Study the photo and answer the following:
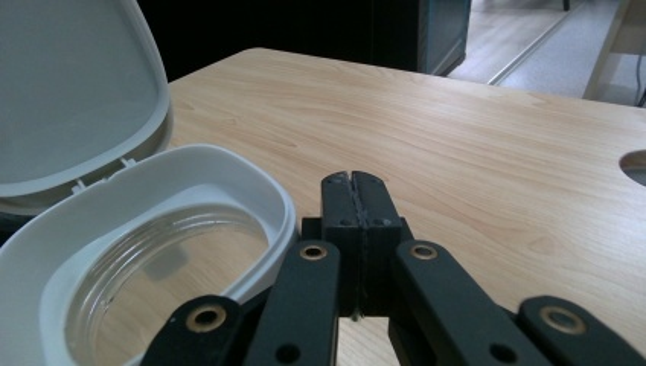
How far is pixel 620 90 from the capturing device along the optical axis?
46.20 inches

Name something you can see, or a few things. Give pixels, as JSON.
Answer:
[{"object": "lid", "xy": [69, 92]}]

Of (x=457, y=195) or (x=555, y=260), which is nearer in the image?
(x=555, y=260)

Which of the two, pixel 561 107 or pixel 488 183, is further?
pixel 561 107

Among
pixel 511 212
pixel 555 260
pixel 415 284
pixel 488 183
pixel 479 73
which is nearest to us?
pixel 415 284

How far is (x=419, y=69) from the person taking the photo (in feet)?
4.566

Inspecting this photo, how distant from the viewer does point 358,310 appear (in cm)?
8.2

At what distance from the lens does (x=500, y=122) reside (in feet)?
0.932

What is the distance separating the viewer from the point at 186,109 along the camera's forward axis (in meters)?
0.407

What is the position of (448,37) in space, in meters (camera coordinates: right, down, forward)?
(0.613, -0.705, 1.601)

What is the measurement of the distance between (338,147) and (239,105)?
0.161 metres

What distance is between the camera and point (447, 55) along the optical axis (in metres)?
1.662

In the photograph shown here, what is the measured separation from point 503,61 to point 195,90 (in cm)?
189.3

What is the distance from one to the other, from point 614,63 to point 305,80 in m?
1.264

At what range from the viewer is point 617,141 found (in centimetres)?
24.5

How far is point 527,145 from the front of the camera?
0.256 m

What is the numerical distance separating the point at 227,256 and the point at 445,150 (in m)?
0.184

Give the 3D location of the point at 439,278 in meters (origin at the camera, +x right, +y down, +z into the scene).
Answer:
(0.022, 0.018, 0.063)
